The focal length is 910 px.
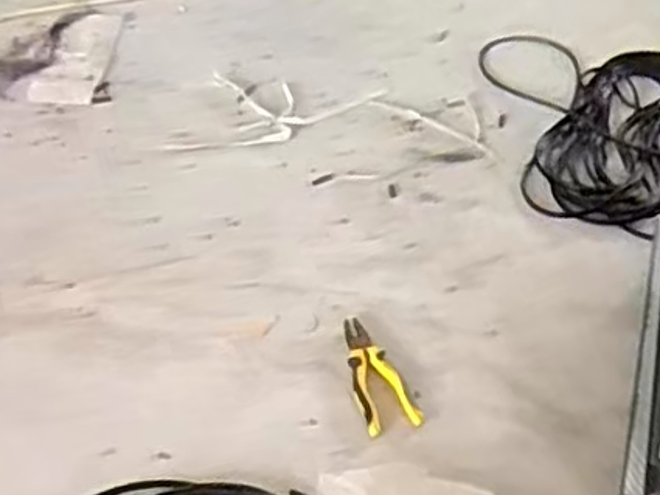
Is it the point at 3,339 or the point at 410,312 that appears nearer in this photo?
the point at 3,339

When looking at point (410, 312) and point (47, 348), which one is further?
point (410, 312)

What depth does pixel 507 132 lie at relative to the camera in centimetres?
165.9

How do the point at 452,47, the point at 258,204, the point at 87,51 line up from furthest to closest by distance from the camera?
the point at 452,47 → the point at 87,51 → the point at 258,204

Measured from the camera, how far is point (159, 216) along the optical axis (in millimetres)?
1400

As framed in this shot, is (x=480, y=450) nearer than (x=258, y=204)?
Yes

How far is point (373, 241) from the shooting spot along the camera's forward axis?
1.428m

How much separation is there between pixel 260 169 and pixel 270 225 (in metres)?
0.132

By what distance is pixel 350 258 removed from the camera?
138.8 centimetres

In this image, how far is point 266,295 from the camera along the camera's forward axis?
1325 mm

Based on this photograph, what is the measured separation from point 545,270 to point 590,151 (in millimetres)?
305

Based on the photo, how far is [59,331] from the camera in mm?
1232

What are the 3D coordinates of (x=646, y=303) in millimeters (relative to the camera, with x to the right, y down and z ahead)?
(448, 79, 1289)

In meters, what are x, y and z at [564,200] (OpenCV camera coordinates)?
(0.395, -0.078, 1.529)

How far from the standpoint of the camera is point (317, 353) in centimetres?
125.0

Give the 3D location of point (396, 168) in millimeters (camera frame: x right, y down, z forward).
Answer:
(114, -135, 1552)

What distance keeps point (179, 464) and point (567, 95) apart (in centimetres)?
104.2

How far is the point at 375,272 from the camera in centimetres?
138.3

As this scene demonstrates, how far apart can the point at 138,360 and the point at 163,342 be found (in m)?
0.042

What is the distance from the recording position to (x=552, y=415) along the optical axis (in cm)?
120.3

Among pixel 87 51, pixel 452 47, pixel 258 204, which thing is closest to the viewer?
pixel 258 204

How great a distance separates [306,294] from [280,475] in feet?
1.026

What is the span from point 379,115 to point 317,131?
0.122 metres
